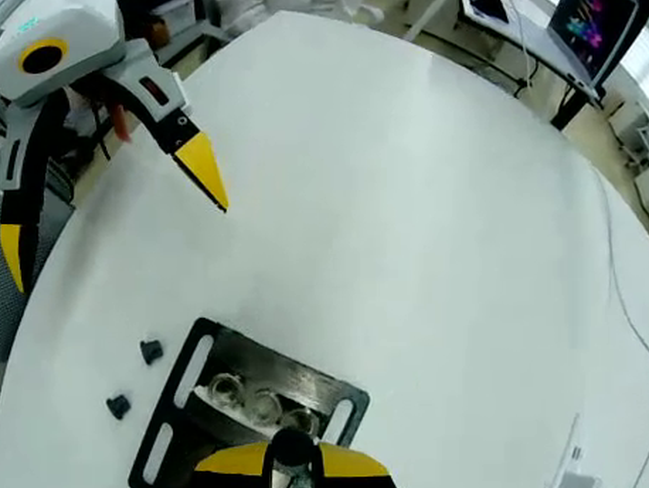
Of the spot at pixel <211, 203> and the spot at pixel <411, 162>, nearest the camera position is the spot at pixel <211, 203>.
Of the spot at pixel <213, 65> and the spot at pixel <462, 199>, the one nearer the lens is the spot at pixel <462, 199>.
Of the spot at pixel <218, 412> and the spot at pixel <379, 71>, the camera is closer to the spot at pixel <218, 412>.
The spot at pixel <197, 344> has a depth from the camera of 18.8 centimetres.
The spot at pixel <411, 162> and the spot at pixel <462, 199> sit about 6.1 centimetres from each other.
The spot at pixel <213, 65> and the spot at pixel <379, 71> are 21.1 centimetres apart.
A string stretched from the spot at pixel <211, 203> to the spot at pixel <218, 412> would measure 16.5 centimetres.
